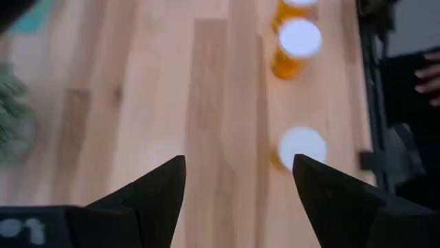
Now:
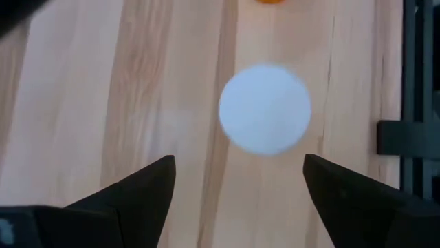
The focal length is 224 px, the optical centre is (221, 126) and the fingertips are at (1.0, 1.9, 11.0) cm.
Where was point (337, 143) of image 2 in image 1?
[336, 164]
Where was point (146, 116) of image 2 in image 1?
[212, 151]
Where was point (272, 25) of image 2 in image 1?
[289, 95]
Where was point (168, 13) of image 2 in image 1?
[221, 86]
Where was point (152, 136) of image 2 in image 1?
[218, 164]
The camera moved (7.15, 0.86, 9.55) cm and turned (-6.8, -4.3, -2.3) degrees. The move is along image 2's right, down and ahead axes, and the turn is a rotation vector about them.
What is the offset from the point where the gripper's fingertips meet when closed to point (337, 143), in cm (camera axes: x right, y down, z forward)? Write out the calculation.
Same point in image 1: (336, 164)
Lens distortion: small
Without the rotation = (336, 164) rotated by (6.8, 4.3, 2.3) degrees = (355, 143)
Shift in x = 355 − 337 = 18 px
Pixels from centre = 355 − 221 = 134 px
Depth = (focal length × move right − pixels from centre × move ahead) ÷ shift = (224 × 7.15 − 134 × 9.55) ÷ 18 = (1601.6 − 1279.7) ÷ 18 = 321.9 ÷ 18 = 17.9 cm
Right of the camera = (x − centre x) × depth ÷ focal length = (337 − 221) × 17.9 ÷ 224 = 9.3 cm
Down from the camera = (y − centre y) × depth ÷ focal length = (143 − 126) × 17.9 ÷ 224 = 1.4 cm
From the fingertips = (right, down, depth) − fingertips = (9.3, 1.4, 17.9) − (1.0, 1.9, 11.0) = (8.3, -0.5, 6.9) cm
Would the fingertips close on that exact spot? no
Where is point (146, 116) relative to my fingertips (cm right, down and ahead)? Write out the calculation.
Same point in image 1: (212, 151)
Lens distortion: small
Without the rotation = (212, 151) rotated by (6.8, 4.3, 2.3) degrees = (228, 124)
Shift in x = 228 − 146 = 82 px
Pixels from centre = 228 − 221 = 7 px
Depth = (focal length × move right − pixels from centre × move ahead) ÷ shift = (224 × 7.15 − 7 × 9.55) ÷ 82 = (1601.6 − 66.85) ÷ 82 = 1534.75 ÷ 82 = 18.7 cm
Right of the camera = (x − centre x) × depth ÷ focal length = (146 − 221) × 18.7 ÷ 224 = -6.3 cm
Down from the camera = (y − centre y) × depth ÷ focal length = (116 − 126) × 18.7 ÷ 224 = -0.8 cm
From the fingertips = (right, down, depth) − fingertips = (-6.3, -0.8, 18.7) − (1.0, 1.9, 11.0) = (-7.3, -2.7, 7.7) cm
Would the fingertips close on that exact spot? no
